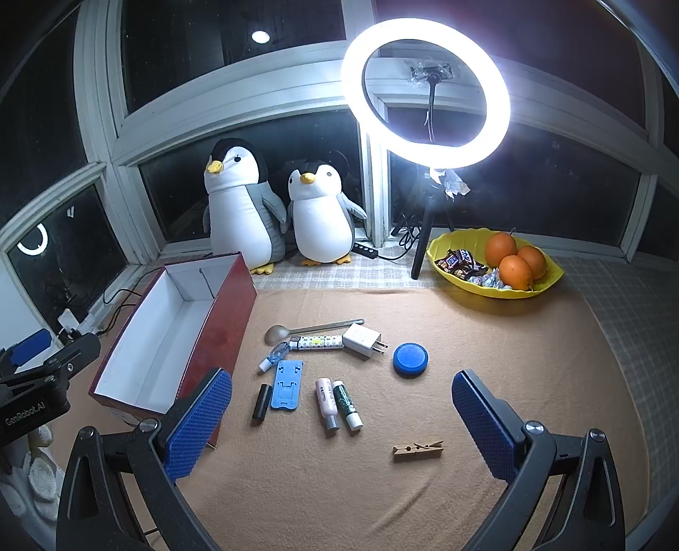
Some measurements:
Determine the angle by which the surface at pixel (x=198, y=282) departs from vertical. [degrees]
1
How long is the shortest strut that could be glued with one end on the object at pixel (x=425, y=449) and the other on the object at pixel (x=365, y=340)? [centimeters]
14.0
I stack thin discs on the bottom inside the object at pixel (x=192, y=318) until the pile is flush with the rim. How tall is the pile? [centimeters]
10.3
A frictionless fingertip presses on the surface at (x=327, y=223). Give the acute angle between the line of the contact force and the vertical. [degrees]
74
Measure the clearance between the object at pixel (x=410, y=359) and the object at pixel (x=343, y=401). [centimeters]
7.6
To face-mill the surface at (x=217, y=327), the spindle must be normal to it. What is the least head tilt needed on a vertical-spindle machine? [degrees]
89
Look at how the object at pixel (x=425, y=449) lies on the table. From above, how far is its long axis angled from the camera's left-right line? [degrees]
4
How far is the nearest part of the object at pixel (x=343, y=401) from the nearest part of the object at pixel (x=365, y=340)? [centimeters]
5.9
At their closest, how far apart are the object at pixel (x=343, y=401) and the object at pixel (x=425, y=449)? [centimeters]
4.8
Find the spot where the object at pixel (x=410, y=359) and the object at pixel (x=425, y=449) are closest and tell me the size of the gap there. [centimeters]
10.2
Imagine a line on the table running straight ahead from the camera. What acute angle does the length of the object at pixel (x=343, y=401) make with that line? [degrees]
18
